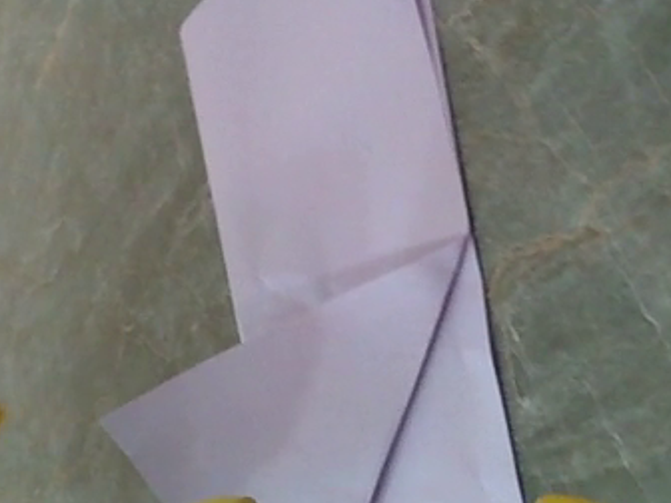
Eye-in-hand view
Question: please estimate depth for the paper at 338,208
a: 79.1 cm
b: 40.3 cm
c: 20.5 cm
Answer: c

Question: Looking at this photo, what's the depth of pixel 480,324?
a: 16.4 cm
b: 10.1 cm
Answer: a

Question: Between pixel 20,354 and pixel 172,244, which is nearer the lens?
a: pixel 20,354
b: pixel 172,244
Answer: b

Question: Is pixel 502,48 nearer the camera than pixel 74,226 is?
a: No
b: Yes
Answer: b

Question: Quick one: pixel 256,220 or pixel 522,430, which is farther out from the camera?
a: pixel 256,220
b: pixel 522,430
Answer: a

